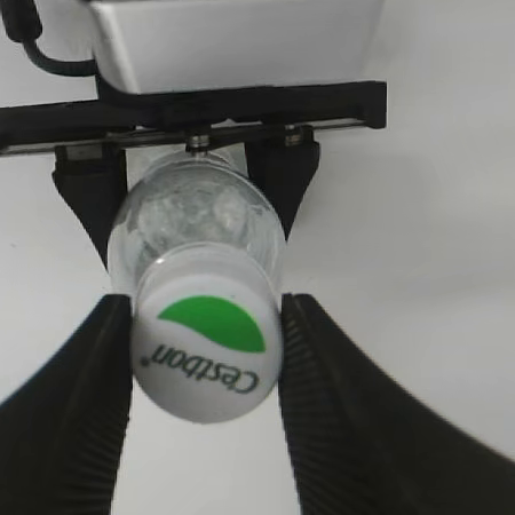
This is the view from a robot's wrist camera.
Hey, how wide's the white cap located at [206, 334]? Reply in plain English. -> Around 1.0 in across.
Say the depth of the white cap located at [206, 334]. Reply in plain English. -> The depth is 3.9 in.
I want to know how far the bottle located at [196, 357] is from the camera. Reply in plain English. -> The camera is 3.9 in from the bottle located at [196, 357].
